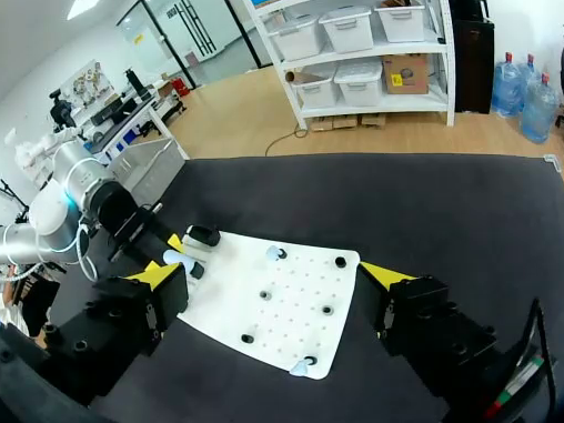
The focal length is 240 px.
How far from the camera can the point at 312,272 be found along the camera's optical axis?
0.282 m

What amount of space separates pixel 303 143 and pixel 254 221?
142.4 centimetres

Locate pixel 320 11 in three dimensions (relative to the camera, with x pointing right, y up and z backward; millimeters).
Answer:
(294, 1451, -1242)

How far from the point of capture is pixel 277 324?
25.6 cm

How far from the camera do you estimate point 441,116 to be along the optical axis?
4.314ft

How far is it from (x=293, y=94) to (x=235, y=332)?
1.632 meters

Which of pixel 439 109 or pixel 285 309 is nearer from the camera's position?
pixel 285 309

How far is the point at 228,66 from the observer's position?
11.135 ft

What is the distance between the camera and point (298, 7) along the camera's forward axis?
4.168 ft

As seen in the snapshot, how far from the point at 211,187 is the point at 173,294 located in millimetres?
409

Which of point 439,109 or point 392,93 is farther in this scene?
point 392,93

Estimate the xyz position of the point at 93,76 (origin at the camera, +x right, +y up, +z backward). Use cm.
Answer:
(-353.9, 239.3, -274.9)

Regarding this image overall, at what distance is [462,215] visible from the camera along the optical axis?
242 millimetres

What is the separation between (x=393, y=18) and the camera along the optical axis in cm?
84.9

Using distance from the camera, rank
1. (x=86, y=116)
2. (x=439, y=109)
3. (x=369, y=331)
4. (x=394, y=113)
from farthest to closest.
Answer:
1. (x=86, y=116)
2. (x=394, y=113)
3. (x=439, y=109)
4. (x=369, y=331)

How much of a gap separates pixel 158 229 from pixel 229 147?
1.855 meters

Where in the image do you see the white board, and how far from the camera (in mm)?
(270, 303), 275 mm

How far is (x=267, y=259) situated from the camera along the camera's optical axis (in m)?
0.318
